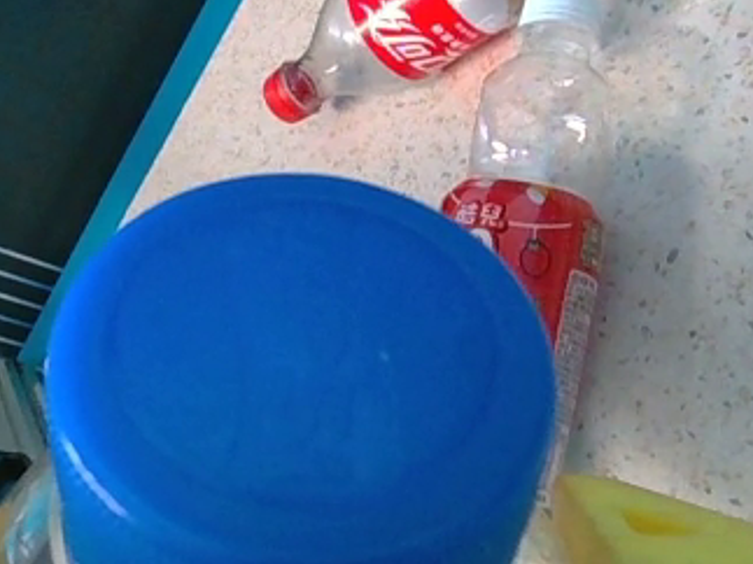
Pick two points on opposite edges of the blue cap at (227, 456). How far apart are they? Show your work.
Physical size ≈ 3.5 cm
Opposite edges: (52, 456), (549, 456)
Apparent size = 549 - 52 = 497 px
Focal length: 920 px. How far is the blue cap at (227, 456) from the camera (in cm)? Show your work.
Depth = focal length × physical size / apparent size = 920 × 3.5 / 497 = 6.5 cm
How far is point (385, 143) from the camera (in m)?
0.465
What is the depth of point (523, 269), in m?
0.306
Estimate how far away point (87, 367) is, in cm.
6.7
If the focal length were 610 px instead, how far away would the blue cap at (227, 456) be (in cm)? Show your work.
Depth = focal length × physical size / apparent size = 610 × 3.5 / 497 = 4.3 cm
